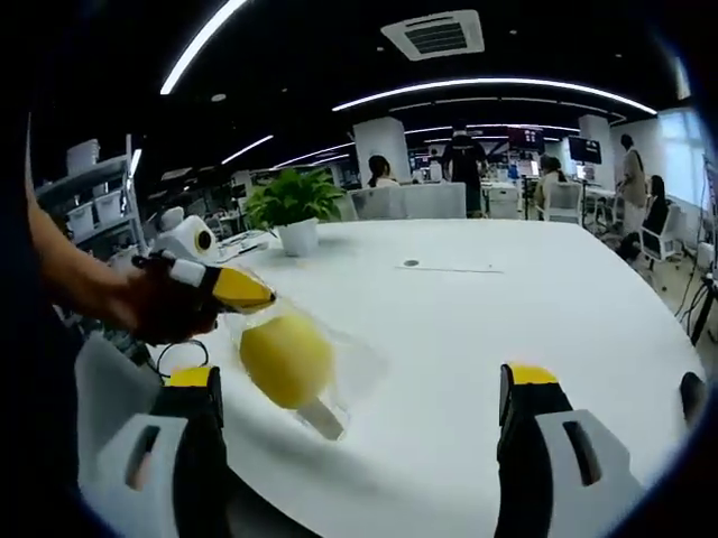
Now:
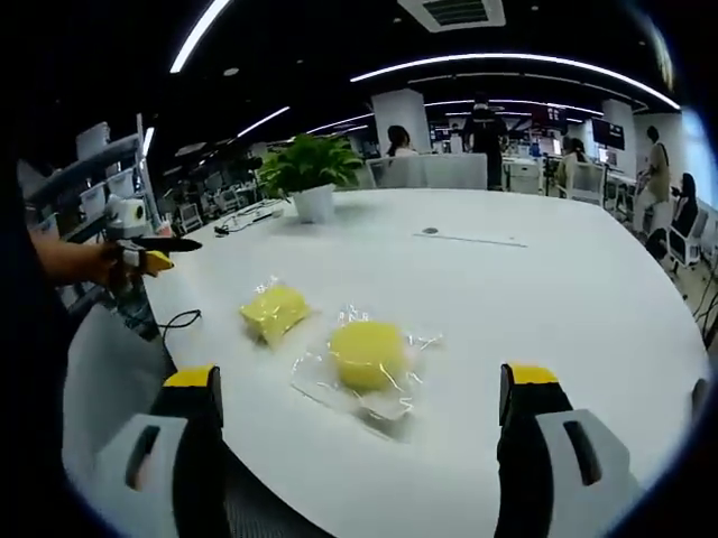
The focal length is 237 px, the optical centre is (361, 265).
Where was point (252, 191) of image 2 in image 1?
[236, 219]
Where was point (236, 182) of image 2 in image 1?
[219, 209]
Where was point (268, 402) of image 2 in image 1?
[266, 429]
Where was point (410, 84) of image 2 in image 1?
[390, 112]
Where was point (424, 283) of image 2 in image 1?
[407, 313]
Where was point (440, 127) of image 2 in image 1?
[420, 154]
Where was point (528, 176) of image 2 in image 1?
[507, 199]
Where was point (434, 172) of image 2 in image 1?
[414, 202]
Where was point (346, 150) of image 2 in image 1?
[328, 184]
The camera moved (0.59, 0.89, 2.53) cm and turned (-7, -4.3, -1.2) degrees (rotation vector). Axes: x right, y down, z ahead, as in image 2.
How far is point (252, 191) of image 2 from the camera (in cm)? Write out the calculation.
Match in image 1: (236, 219)
Lens distortion: too large to triangulate
Depth ≈ 491.7 cm
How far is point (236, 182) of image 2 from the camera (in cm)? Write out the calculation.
Match in image 1: (219, 209)
Lens distortion: too large to triangulate
Depth ≈ 496.8 cm
